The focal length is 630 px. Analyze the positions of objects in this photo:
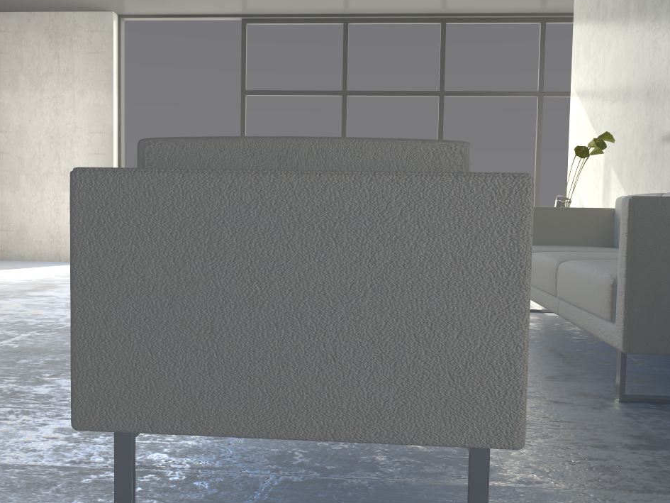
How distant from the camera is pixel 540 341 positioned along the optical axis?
269 cm

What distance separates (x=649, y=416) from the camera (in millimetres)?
1679

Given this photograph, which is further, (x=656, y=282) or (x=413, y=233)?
(x=656, y=282)

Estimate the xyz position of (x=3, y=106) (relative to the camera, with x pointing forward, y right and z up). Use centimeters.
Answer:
(638, -335, 147)

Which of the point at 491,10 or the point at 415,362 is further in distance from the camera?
the point at 491,10

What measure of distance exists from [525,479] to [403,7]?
544 cm

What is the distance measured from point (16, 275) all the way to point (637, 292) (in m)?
4.69

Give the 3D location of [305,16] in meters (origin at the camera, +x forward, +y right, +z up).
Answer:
(6.21, -0.29, 2.32)

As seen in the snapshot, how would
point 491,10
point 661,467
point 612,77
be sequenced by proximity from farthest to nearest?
point 491,10, point 612,77, point 661,467

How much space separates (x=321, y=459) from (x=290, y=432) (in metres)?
0.37

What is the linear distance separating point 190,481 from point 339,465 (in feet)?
1.00

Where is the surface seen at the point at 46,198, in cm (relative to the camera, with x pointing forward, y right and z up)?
(640, -293, 54)

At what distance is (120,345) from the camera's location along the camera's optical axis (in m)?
1.03

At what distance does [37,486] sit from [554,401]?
1338 millimetres

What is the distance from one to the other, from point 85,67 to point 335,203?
611cm

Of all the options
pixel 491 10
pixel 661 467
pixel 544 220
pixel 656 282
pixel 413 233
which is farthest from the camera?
pixel 491 10

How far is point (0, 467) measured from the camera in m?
1.28

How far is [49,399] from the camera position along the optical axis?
68.8 inches

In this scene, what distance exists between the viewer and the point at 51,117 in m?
6.35

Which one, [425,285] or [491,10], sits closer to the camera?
[425,285]

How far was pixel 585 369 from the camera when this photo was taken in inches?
86.3

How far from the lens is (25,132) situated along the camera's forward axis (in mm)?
6376

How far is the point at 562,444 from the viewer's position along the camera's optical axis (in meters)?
1.46
